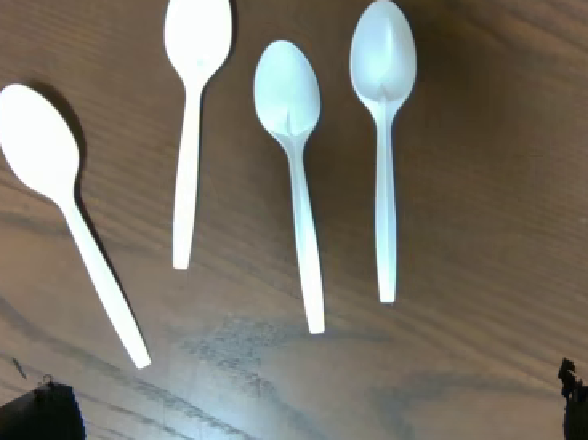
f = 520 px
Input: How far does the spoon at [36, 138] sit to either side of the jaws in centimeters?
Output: left 15.4
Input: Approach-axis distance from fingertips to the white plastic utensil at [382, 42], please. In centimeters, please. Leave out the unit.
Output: 23.8
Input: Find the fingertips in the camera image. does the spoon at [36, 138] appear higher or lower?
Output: higher
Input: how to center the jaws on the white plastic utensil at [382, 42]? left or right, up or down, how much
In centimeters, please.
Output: right 3.7 and up 3.8
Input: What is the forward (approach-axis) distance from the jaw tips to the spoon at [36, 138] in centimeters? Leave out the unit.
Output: 20.5
